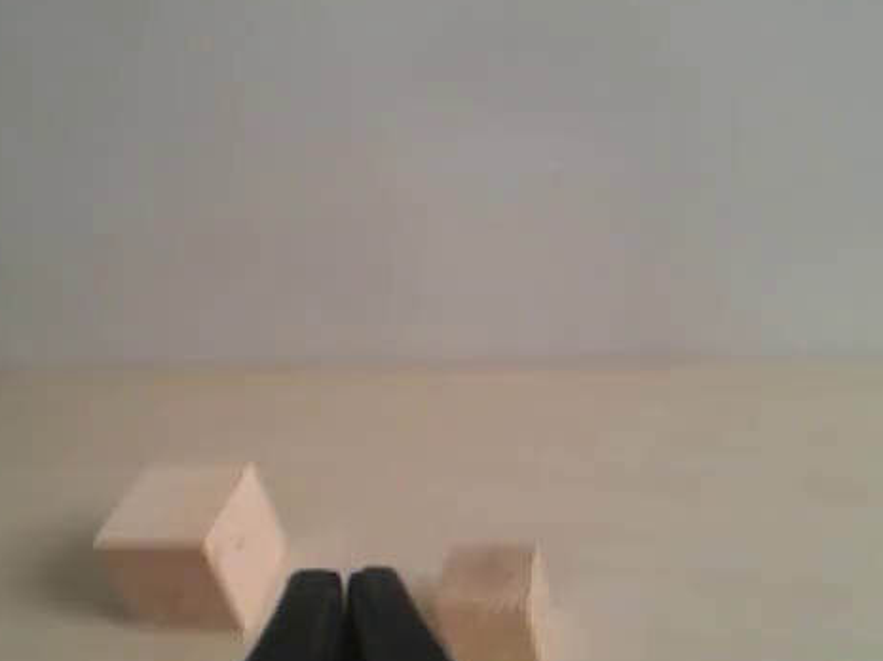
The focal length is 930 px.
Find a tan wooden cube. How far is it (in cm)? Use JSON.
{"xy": [190, 549], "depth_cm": 53.9}
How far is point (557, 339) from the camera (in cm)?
74.6
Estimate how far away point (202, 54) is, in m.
0.71
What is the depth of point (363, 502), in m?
0.66
